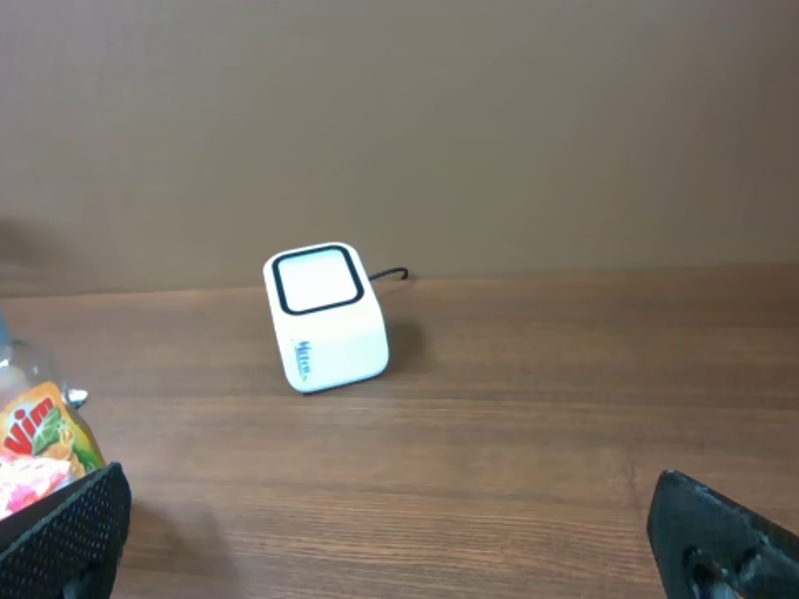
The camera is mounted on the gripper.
Prompt: Would a block dropped immediately to the image-left of the bottle at pixel (7, 410) crowd the space between the bottle at pixel (7, 410) and the white scanner?
A) no
B) yes
Response: A

Prompt: If the arm is centered on the white scanner and needs to be centered on the bottle at pixel (7, 410), does it move right or left in the camera view?
A) right
B) left
Response: B

Prompt: To get the bottle at pixel (7, 410) sharp after focusing on the white scanner, would the focus have to move farther out?
A) no
B) yes
Response: A

Prompt: Were the photo printed and hung upside down on a wall, which of the white scanner or the bottle at pixel (7, 410) would be seen nearer the floor?
A) the white scanner
B) the bottle
Response: A

Prompt: Suppose a cable pulls the white scanner and the bottle at pixel (7, 410) toward the lens at the same speed. Does the bottle at pixel (7, 410) arrive first?
A) no
B) yes
Response: B

